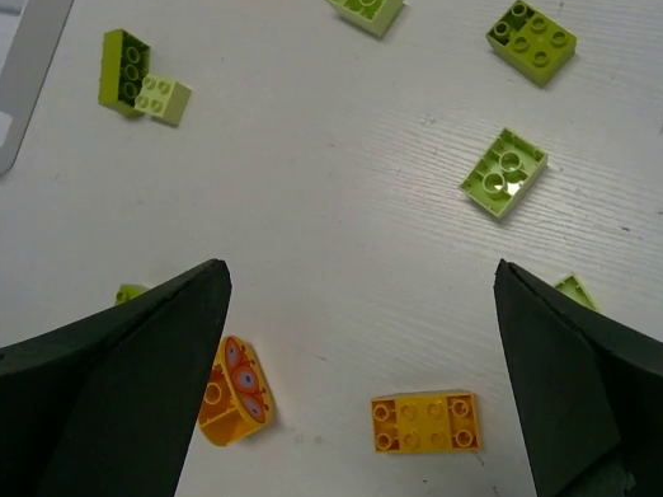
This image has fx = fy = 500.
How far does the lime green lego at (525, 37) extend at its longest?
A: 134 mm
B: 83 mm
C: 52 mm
C
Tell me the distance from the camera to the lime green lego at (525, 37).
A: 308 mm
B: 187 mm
A
